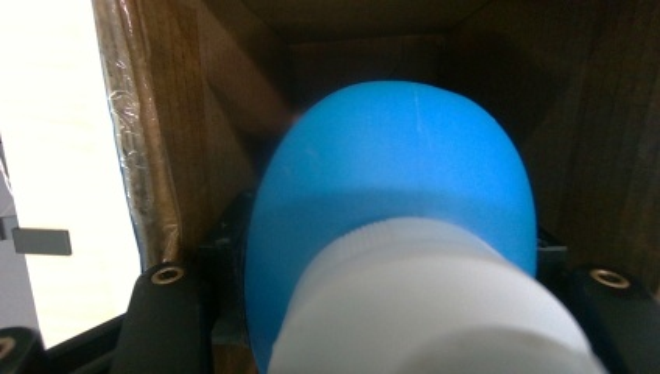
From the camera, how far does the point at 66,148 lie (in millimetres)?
235

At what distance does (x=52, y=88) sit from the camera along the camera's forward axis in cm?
22.6

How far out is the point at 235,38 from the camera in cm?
10.0

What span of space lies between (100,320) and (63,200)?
0.098 metres

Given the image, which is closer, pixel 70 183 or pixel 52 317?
pixel 70 183

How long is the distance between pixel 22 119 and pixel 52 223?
76 mm

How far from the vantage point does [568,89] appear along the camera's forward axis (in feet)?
0.274

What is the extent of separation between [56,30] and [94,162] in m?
0.088

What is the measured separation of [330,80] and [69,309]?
0.878 ft

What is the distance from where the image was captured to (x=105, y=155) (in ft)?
0.766

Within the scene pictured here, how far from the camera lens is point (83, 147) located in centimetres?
23.4

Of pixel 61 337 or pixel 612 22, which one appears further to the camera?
pixel 61 337

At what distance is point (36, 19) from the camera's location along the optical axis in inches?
8.56

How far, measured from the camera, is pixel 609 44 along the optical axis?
0.076 metres

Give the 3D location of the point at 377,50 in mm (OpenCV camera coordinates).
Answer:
(29, -81, 201)

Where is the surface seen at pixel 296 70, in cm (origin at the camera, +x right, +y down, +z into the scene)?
(-1.9, -7.0, 20.3)

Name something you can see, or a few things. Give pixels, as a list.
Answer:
- blue bottle (397,203)

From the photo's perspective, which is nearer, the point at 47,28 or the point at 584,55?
the point at 584,55
